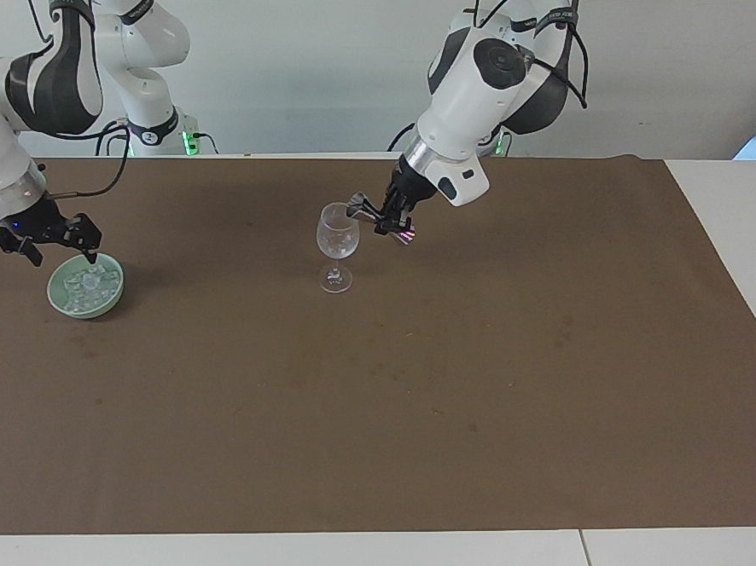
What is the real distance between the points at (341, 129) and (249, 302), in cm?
113.6
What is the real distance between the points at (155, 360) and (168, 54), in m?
0.638
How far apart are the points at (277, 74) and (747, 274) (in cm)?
139.5
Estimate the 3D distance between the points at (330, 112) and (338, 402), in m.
1.281
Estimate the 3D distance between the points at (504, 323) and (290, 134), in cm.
124.2
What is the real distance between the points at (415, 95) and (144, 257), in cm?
120.9
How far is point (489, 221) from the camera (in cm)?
114.0
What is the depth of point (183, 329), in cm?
97.7
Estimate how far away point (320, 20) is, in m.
1.618
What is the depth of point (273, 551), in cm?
77.0
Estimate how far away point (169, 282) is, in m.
1.040
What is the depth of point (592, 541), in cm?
78.3
